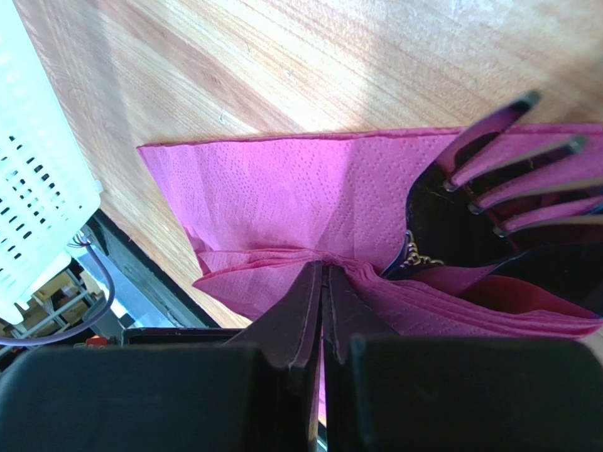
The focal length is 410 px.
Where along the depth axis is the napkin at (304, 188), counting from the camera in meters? Approx. 0.126 m.
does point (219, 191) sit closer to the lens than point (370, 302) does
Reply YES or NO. NO.
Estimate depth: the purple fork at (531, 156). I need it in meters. Approx. 0.070 m.
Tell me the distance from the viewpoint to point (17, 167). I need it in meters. Approx. 0.246 m.
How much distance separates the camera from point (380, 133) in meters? Approx. 0.095 m.
